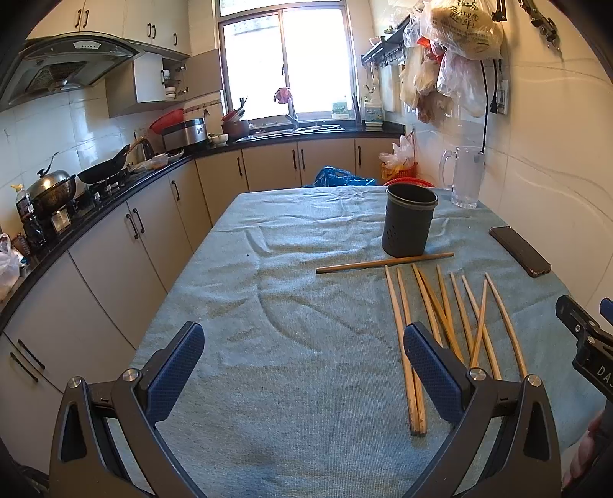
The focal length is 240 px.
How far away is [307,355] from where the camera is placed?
0.751 feet

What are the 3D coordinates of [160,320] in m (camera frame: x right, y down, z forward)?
(-0.197, 0.089, 0.270)

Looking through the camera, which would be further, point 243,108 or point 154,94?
point 243,108

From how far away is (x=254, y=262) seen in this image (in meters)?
0.371

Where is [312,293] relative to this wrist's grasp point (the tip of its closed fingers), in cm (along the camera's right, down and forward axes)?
(1.1, 1.5, 17.5)

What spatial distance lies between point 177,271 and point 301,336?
4.052 ft

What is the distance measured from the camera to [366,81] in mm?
1473

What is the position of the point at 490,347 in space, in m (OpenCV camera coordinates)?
(0.209, 0.104, 0.189)

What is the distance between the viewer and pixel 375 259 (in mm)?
356

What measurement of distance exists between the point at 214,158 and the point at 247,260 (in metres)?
1.342

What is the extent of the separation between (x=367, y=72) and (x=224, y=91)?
1.231m

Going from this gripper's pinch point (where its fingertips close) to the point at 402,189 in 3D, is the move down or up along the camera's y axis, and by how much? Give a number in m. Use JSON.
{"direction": "up", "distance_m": 0.141}

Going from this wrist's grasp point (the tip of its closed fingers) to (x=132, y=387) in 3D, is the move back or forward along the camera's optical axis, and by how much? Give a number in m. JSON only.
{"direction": "back", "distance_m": 0.076}

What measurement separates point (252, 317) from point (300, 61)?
6.987 ft

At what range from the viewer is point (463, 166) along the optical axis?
1.503 ft

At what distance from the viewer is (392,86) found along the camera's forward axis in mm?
1227

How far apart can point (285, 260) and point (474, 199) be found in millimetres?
512

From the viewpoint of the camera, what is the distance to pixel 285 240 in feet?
1.375

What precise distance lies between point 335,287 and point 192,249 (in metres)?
1.364

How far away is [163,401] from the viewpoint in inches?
2.47

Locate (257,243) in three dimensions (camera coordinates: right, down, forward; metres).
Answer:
(-0.085, -0.022, 0.419)

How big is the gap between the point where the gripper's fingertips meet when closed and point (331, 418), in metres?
0.117

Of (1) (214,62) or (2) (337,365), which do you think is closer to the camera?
(2) (337,365)

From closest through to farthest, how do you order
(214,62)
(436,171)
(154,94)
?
1. (436,171)
2. (154,94)
3. (214,62)

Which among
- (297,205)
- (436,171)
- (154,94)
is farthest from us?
(154,94)

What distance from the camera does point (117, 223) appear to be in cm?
75.3

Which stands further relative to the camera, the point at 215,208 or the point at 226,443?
the point at 215,208
